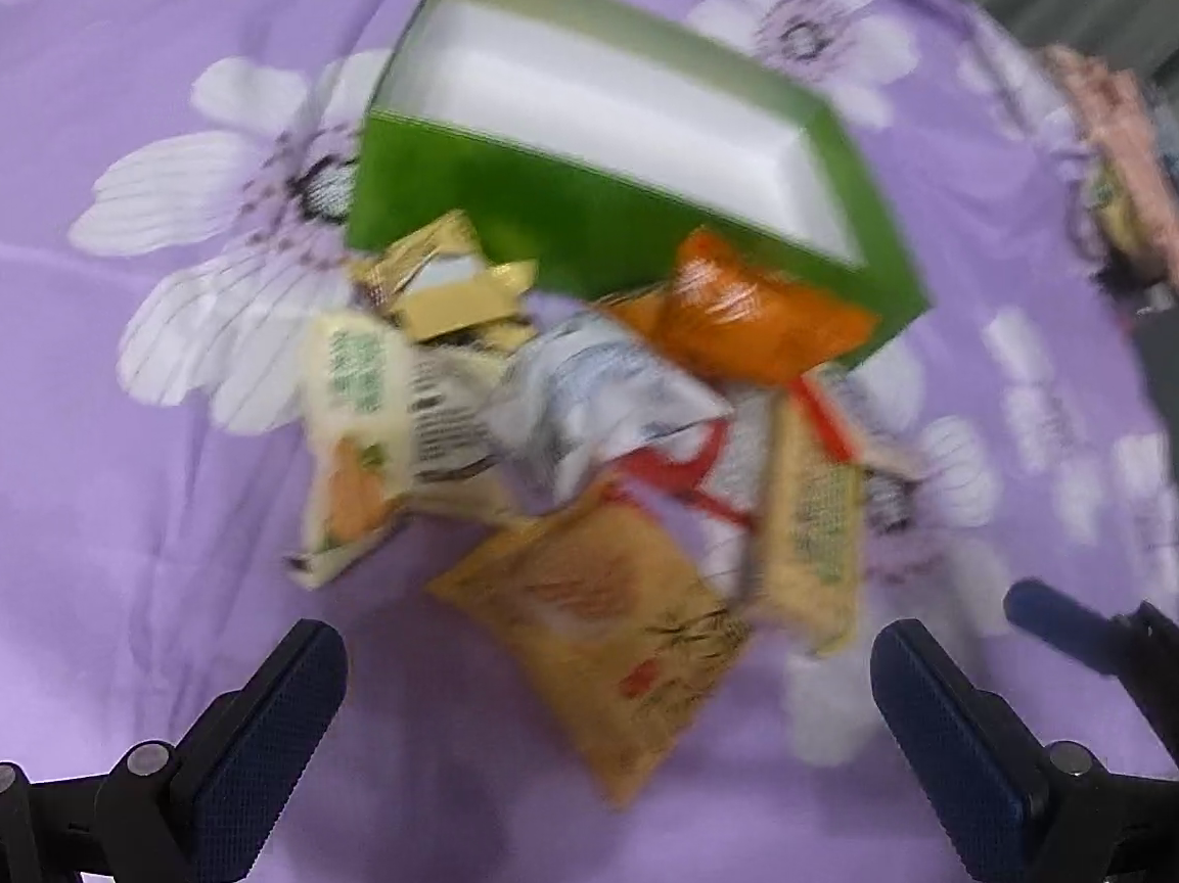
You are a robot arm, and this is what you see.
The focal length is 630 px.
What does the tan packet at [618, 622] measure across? 8.0 centimeters.
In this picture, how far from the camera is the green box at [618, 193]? 22.1 centimeters.
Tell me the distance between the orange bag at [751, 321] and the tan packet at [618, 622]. 11.1 centimeters.
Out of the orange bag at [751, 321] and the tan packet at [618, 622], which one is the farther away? The orange bag.
